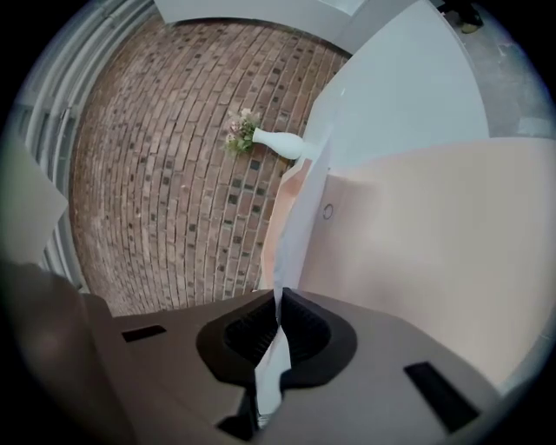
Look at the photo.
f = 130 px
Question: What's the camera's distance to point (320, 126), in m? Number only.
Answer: 0.389

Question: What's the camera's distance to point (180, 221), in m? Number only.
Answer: 0.601

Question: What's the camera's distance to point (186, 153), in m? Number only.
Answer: 0.529

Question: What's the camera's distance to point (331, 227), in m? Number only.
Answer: 0.224

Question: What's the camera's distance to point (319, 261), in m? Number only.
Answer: 0.234

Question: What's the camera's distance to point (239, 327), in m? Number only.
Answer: 0.062

